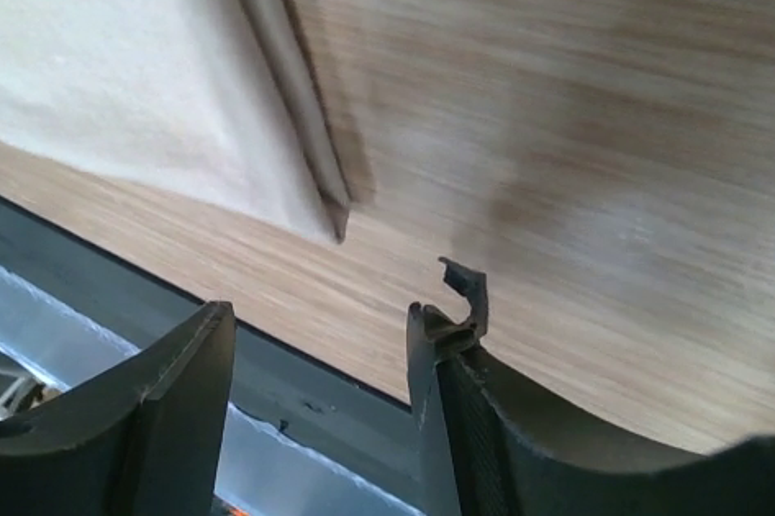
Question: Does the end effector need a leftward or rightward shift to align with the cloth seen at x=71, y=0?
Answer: Confirmed: left.

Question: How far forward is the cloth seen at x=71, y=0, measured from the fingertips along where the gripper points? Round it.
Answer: 5 cm more.

